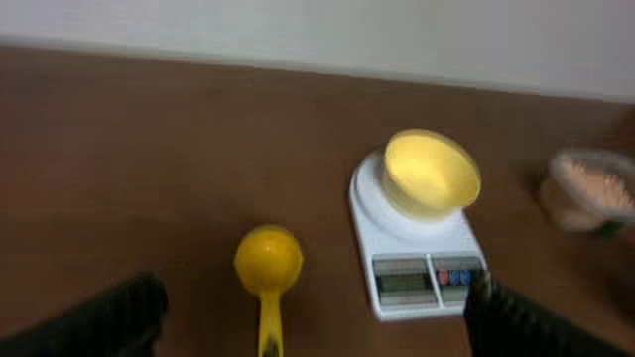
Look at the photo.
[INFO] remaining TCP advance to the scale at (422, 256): 0.234 meters.
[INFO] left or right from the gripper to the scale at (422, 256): Right.
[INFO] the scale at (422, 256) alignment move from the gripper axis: Right: 0.121 meters; down: 0.180 meters.
